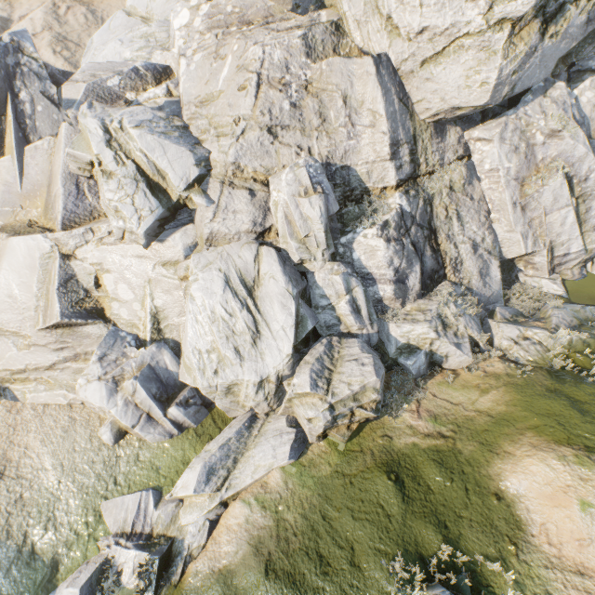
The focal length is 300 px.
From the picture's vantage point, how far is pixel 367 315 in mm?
12352

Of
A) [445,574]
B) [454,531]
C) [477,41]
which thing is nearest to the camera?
[445,574]

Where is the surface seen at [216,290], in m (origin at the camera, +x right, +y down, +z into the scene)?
(-3.21, -0.28, 11.74)

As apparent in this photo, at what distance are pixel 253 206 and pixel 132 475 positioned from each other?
37.5 ft

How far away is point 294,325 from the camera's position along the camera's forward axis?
11117mm

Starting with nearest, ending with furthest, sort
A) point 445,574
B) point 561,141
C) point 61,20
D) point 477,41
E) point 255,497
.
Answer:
point 445,574 < point 255,497 < point 477,41 < point 561,141 < point 61,20

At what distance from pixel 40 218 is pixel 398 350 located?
16.6m

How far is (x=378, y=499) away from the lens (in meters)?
9.05

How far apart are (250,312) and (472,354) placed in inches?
362

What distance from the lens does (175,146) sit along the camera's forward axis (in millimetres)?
12164

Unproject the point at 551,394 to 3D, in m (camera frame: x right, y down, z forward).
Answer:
(8.57, 3.27, 10.02)

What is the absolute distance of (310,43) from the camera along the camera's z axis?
1276 centimetres

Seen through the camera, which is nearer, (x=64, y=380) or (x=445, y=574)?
(x=445, y=574)

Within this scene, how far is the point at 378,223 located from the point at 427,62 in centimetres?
671

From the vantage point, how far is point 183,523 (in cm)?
979

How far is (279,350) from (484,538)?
7.88m

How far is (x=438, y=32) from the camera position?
1124 cm

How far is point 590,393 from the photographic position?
9742 millimetres

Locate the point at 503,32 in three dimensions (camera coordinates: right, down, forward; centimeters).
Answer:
(732, -944, 1058)

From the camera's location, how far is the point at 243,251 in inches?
492

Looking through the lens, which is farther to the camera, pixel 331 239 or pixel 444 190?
pixel 444 190

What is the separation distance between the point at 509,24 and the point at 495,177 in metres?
5.27

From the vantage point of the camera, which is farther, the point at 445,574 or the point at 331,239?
the point at 331,239
